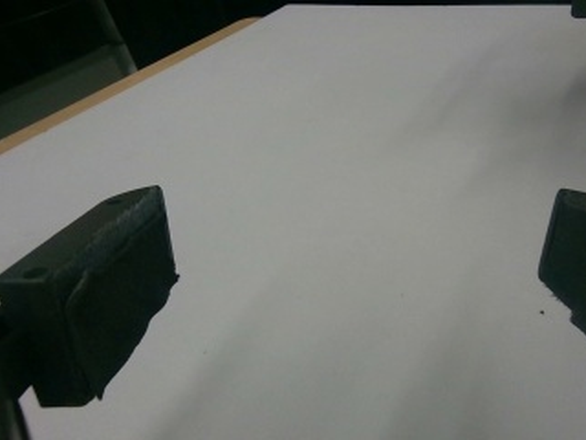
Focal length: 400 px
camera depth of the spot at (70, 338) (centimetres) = 7
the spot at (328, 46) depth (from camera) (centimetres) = 45
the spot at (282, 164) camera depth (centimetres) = 29
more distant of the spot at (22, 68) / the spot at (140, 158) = spot at (22, 68)
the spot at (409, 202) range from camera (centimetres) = 23
